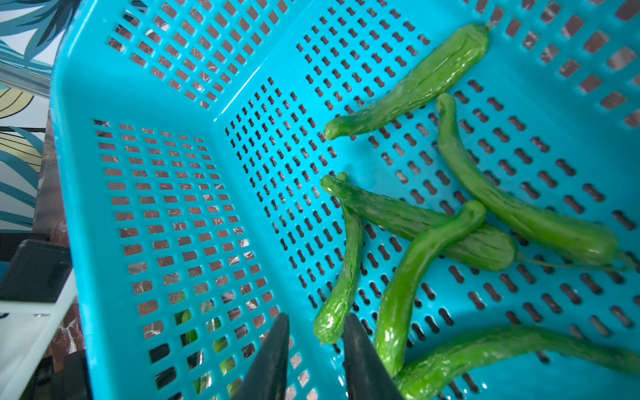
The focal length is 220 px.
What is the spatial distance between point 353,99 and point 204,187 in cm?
13.6

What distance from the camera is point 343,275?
0.140 meters

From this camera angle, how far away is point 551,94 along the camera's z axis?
0.381 feet

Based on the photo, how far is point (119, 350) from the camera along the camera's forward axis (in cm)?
9.9

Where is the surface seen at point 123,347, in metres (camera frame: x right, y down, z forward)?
(-0.085, 0.063, 0.100)

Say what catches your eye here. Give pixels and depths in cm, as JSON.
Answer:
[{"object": "teal basket", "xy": [145, 87], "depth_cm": 18.4}, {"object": "loose pepper", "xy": [342, 277], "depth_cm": 14.0}, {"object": "marble table", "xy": [52, 194], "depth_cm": 41.1}]

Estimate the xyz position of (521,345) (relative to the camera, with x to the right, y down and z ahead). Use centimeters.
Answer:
(9.7, 6.5, 10.5)

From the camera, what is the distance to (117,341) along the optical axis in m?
0.100

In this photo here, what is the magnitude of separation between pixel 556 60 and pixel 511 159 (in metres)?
0.045

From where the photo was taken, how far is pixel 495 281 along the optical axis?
0.401 ft

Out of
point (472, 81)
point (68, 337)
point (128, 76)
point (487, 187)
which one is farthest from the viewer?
point (68, 337)

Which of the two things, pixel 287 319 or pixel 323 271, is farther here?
pixel 323 271

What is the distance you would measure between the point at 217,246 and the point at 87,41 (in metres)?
0.157

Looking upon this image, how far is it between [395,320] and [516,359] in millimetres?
63

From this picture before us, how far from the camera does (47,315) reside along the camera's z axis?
137 mm

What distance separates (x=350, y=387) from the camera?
7.6 cm

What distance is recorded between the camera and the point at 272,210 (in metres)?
0.189

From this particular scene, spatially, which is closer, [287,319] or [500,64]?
[287,319]
